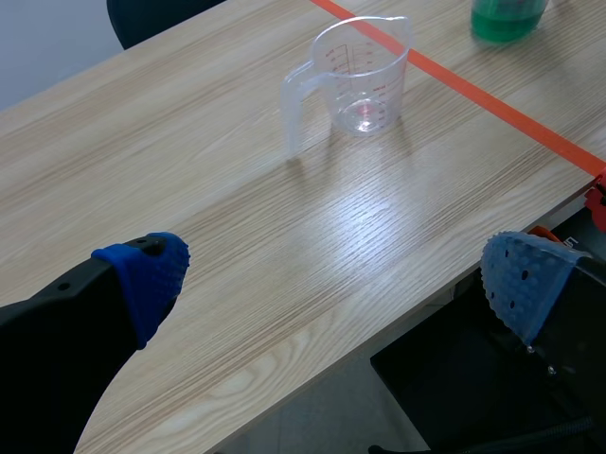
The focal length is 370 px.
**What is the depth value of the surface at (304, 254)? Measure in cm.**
It's 33.0 cm away.

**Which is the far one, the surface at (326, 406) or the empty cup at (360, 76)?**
The surface at (326, 406), by depth.

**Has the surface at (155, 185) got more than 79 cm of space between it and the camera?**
no

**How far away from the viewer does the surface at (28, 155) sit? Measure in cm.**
I'd estimate 48.5 cm.

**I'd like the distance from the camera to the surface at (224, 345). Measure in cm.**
Estimated at 29.8 cm.

